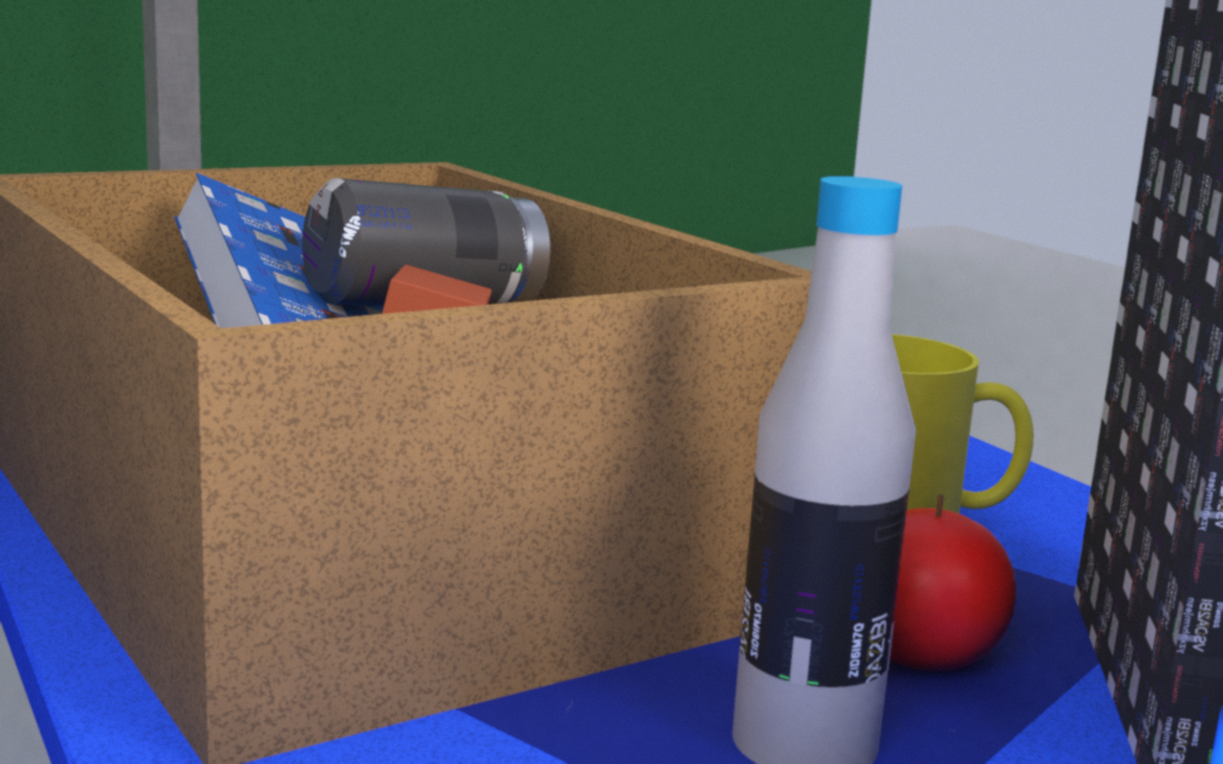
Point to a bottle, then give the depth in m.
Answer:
[829, 503], 0.536 m

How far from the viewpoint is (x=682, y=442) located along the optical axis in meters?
0.64

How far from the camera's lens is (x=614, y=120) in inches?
203.27

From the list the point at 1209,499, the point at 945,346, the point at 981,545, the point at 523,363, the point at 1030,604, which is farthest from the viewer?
the point at 945,346

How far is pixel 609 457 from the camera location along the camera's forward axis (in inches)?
24.25

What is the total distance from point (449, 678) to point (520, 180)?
14.498 feet

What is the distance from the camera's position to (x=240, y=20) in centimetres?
411.0

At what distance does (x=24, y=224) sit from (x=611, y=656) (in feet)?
1.19

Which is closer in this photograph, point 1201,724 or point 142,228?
point 1201,724

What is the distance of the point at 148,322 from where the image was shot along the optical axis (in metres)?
0.55

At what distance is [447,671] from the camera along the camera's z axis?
0.60 m

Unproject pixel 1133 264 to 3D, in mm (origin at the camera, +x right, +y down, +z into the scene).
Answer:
(248, -56, 685)

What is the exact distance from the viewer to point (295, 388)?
52.7 centimetres

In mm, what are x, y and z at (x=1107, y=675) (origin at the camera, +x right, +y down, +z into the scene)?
(226, 134, 658)

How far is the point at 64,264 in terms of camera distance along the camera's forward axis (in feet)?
2.16

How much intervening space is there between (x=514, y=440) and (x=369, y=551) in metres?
0.07

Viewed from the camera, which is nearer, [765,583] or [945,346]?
[765,583]

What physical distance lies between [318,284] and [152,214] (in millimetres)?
184
